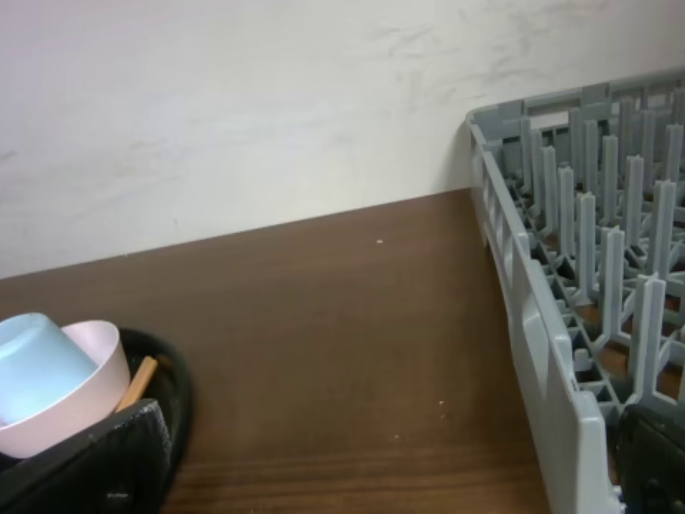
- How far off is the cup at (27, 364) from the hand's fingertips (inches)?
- 13.3 inches
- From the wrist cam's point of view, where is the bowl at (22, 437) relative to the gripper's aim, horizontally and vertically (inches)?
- Left 9.8 inches / down 6.8 inches
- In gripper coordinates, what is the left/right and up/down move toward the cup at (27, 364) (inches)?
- Left 9.9 inches / down 5.2 inches
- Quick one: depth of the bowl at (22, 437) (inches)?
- 12.4 inches
